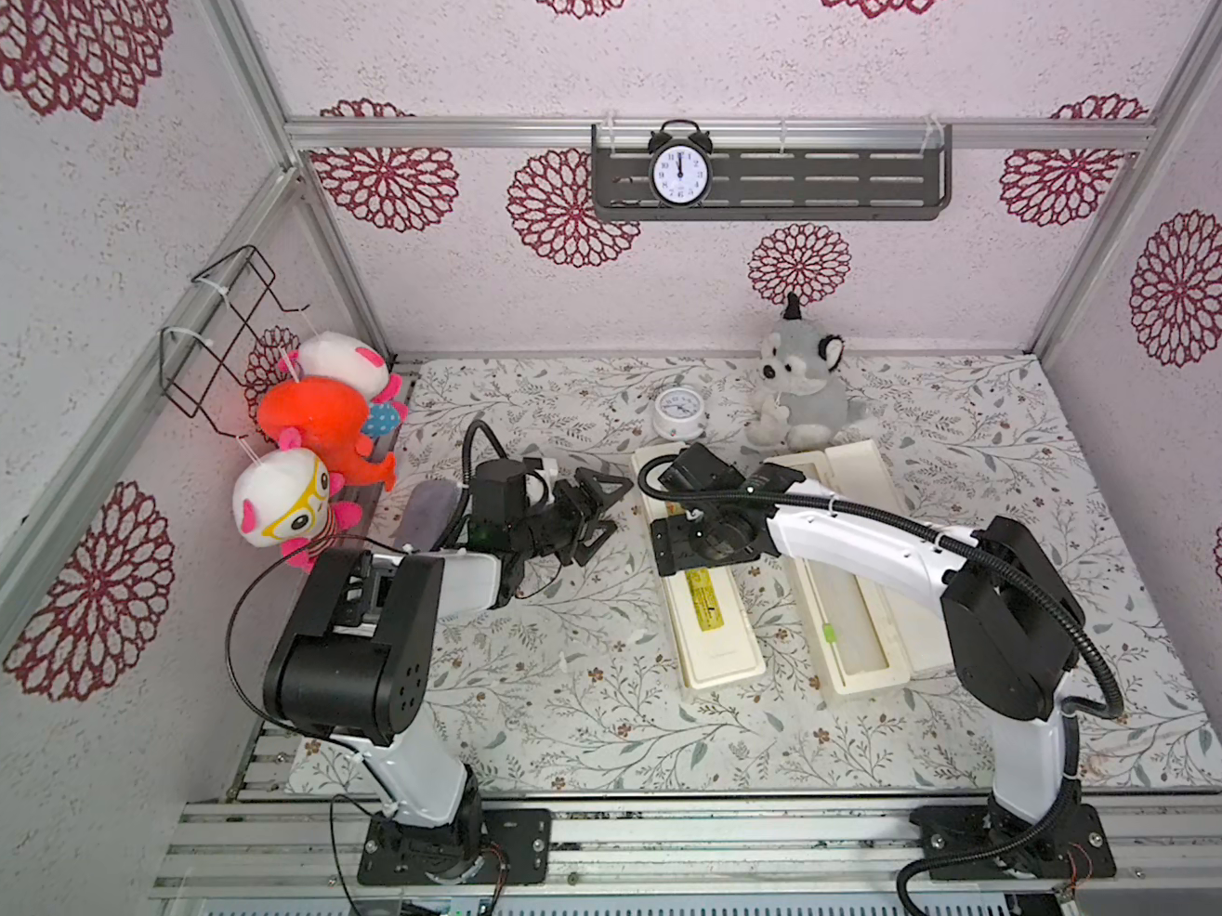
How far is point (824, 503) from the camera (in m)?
0.60
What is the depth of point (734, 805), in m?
0.79
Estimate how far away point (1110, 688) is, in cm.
43.4
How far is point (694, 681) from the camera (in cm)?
79.2
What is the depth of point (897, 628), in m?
0.84
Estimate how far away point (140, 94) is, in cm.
71.8
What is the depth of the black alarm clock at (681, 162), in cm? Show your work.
Actual size ~ 12.3 cm
Edge pixels: (681, 118), (681, 207)
Apparent size = 207 - 118 = 89 px
Focal length ~ 690 px
Depth = focal length * actual size / apparent size = 690 * 12.3 / 89 = 95.4 cm
